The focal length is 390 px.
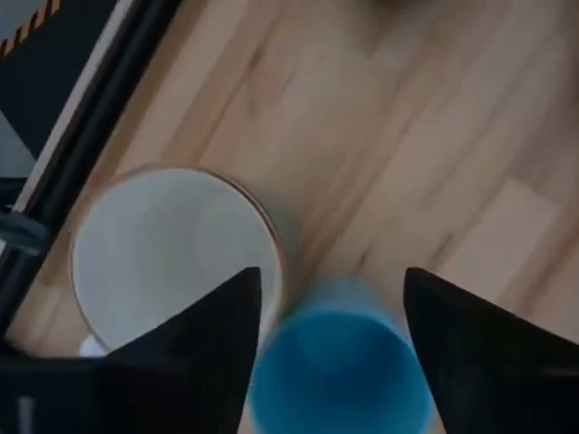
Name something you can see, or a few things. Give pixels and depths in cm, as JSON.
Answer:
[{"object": "smooth blue mug", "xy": [337, 361], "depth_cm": 26.0}]

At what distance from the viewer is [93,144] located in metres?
0.263

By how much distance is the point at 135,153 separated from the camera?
0.267 meters

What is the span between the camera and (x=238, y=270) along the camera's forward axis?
26.0cm

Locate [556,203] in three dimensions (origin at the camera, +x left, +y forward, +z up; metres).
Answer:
(-0.168, 0.238, 0.009)

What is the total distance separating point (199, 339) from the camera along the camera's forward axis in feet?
0.219

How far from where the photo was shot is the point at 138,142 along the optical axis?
0.266 m

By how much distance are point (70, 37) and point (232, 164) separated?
0.433ft

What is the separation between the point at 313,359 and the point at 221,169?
0.465ft

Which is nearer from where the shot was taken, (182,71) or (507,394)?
(507,394)

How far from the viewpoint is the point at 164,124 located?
0.263 m

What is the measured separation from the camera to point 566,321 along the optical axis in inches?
9.50

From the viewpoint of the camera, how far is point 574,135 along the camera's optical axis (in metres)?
0.234

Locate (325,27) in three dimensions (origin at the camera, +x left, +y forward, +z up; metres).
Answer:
(-0.023, 0.248, 0.121)

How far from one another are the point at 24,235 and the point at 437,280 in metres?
0.260

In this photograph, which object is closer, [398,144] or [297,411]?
[297,411]

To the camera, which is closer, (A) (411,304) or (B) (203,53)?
(A) (411,304)

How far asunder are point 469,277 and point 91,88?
0.268 meters
